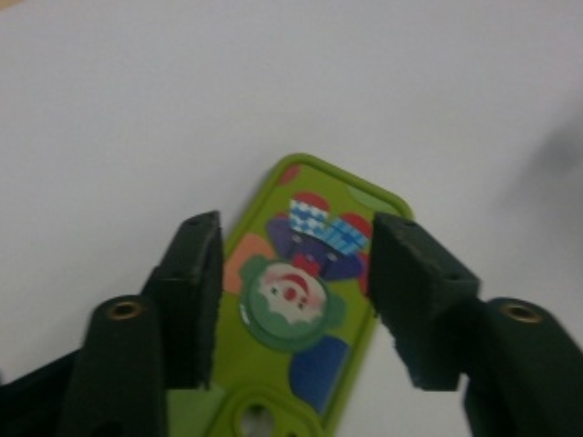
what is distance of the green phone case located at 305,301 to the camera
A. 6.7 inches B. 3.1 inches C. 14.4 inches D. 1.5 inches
A
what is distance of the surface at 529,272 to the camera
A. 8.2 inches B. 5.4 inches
A
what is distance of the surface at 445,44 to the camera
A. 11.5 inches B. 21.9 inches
A
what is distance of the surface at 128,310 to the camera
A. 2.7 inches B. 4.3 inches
A
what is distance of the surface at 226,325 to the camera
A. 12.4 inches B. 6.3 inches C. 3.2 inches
B
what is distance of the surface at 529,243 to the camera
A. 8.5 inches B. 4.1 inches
A
